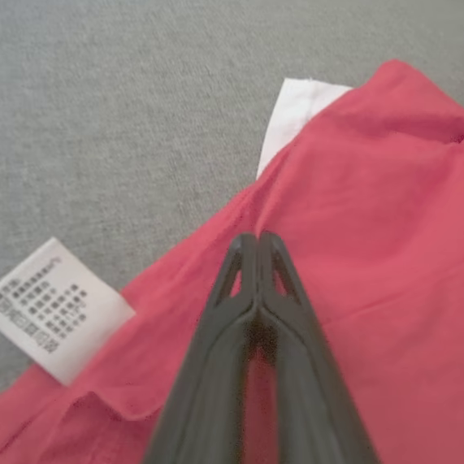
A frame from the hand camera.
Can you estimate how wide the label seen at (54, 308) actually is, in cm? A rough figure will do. 3
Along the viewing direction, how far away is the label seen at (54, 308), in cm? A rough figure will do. 10
